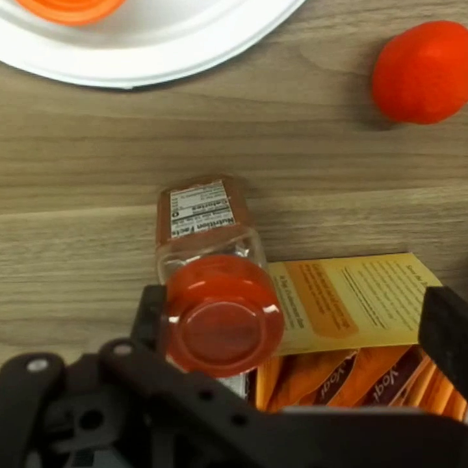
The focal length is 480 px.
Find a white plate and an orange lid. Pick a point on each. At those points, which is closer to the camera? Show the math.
White plate: at (162, 39), depth ≈ 20.7 cm
Orange lid: at (225, 325), depth ≈ 16.2 cm
Comparison: 16.2 < 20.7
Closer: orange lid
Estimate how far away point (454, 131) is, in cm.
25.1
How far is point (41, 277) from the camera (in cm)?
27.1
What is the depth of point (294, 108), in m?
0.240
